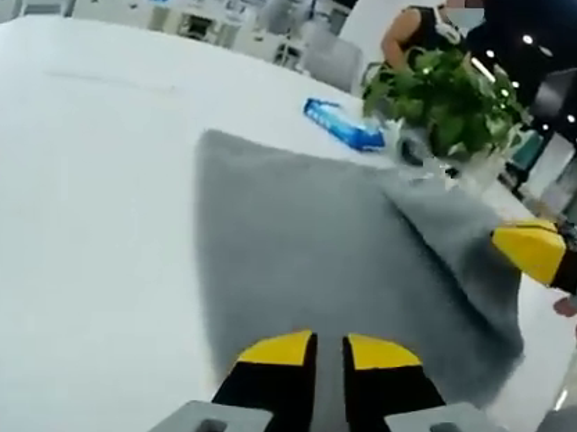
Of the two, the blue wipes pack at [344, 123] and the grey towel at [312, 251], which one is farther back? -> blue wipes pack
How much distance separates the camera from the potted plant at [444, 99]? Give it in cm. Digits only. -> 50.2
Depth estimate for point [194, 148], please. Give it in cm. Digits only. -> 30.7
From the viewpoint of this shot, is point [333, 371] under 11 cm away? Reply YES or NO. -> NO
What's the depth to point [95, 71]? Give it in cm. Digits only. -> 37.2
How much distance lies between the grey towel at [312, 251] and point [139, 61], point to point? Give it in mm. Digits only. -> 524
